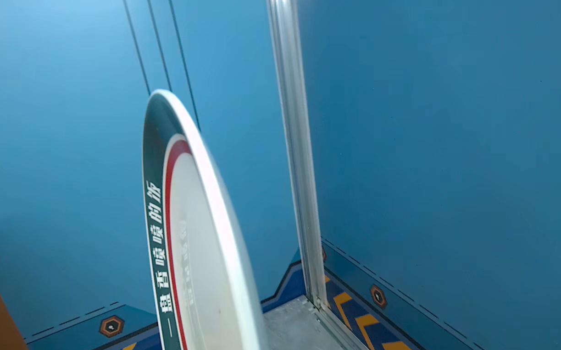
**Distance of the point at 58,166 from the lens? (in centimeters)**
approximately 51.4 cm

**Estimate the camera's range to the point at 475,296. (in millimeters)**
approximately 391 mm

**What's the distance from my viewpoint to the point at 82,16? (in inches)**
approximately 19.4 in

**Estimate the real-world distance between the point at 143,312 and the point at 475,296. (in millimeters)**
approximately 600 mm

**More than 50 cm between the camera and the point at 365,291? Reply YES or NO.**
YES

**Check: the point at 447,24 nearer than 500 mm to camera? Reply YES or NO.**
YES

